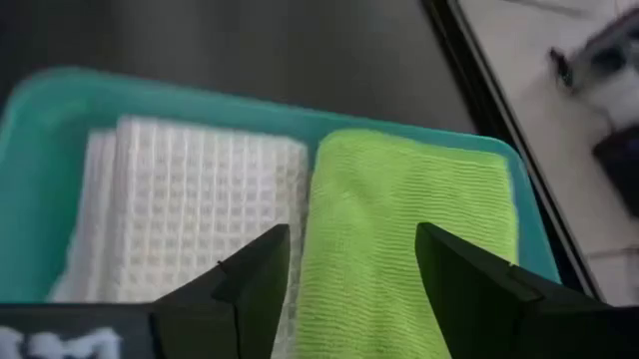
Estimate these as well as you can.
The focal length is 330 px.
How far does the green towel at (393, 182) sit from the gripper fingertips in meters? No need to be exact. Answer in a sentence. Answer: The green towel sits 0.06 m from the gripper's fingertips.
